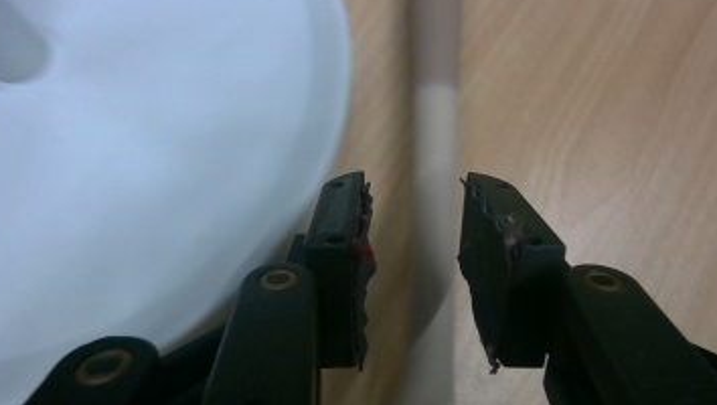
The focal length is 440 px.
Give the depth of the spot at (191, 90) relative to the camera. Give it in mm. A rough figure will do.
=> About 145 millimeters
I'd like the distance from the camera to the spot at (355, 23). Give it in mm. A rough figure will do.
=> About 165 millimeters
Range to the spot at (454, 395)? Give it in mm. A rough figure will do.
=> About 129 millimeters
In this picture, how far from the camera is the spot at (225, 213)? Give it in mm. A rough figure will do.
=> About 133 millimeters
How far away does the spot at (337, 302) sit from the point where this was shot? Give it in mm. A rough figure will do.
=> About 77 millimeters
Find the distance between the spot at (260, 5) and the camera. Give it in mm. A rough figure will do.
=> About 155 millimeters
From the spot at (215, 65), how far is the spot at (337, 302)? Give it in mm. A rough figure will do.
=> About 105 millimeters
